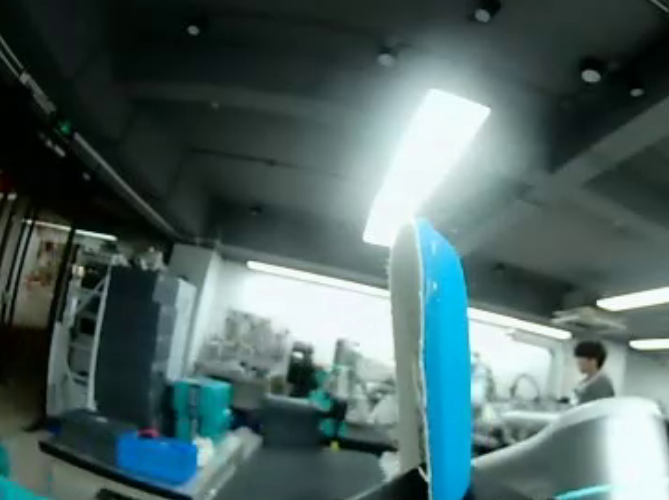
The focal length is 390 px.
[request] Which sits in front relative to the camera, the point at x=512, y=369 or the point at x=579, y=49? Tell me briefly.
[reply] The point at x=579, y=49 is closer to the camera.
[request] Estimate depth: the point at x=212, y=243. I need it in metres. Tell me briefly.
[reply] I'd estimate 5.53 m.
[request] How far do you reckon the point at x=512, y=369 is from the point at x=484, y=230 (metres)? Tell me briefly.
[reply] Around 2.27 m.
